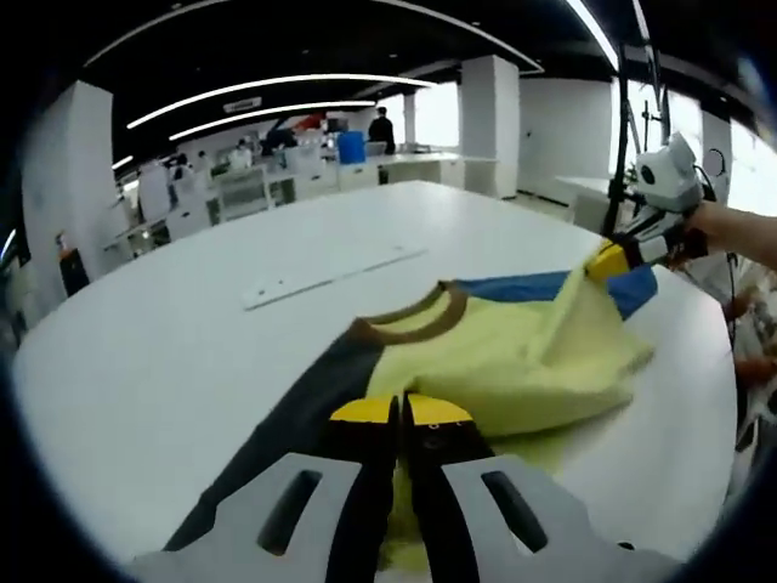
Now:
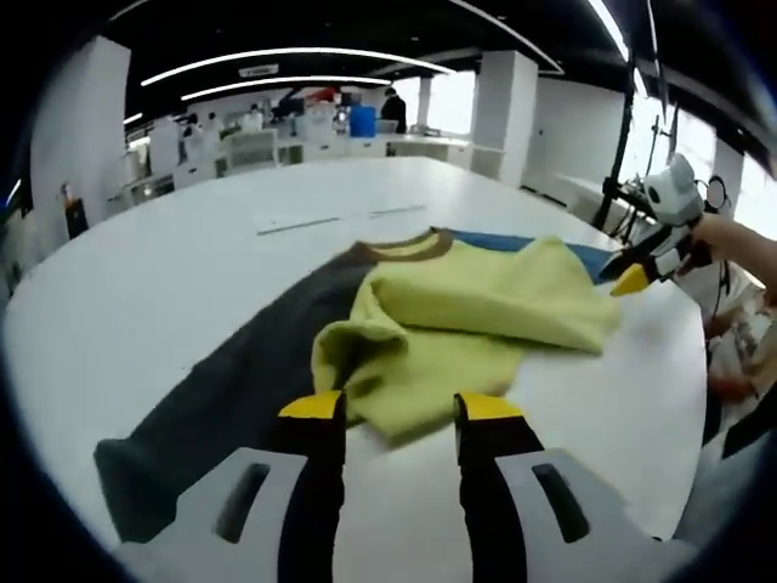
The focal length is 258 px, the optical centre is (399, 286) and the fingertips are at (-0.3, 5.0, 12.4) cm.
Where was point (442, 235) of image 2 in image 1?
[453, 292]
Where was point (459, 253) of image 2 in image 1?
[475, 316]
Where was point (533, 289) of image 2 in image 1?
[561, 352]
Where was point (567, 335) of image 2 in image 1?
[601, 401]
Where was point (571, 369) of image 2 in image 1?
[606, 437]
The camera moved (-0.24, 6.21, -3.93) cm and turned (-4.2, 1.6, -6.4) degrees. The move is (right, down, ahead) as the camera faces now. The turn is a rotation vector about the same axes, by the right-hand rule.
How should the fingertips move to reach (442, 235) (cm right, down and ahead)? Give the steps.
In image 1: (453, 292)
Lens distortion: small
Without the rotation = (453, 292) rotated by (4.2, -1.6, 6.4) degrees = (446, 279)
Shift in y = 279 − 235 = 44 px
Pixels from centre = 279 − 286 = -7 px
Depth = (focal length × move down − pixels from centre × move ahead) / shift = (258 × 6.21 − (-7) × (-3.93)) / 44 = (1602.18 − 27.51) / 44 = 1574.67 / 44 = 35.8 cm
Right of the camera ≈ 6.1 cm
Down from the camera ≈ -7.3 cm
Offset = (right, down, depth) − fingertips = (6.1, -7.3, 35.8) − (-0.3, 5.0, 12.4) = (6.4, -12.3, 23.4) cm
Would closing now pinch that exact spot? no
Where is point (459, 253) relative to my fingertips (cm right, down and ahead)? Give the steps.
In image 1: (475, 316)
Lens distortion: small
Without the rotation = (475, 316) rotated by (4.2, -1.6, 6.4) degrees = (464, 305)
Shift in y = 305 − 253 = 52 px
Pixels from centre = 305 − 286 = 19 px
Depth = (focal length × move down − pixels from centre × move ahead) / shift = (258 × 6.21 − 19 × (-3.93)) / 52 = (1602.18 − (-74.67)) / 52 = 1676.85 / 52 = 32.2 cm
Right of the camera ≈ 7.7 cm
Down from the camera ≈ -4.3 cm
Offset = (right, down, depth) − fingertips = (7.7, -4.3, 32.2) − (-0.3, 5.0, 12.4) = (8.0, -9.3, 19.8) cm
Would closing now pinch that exact spot? no
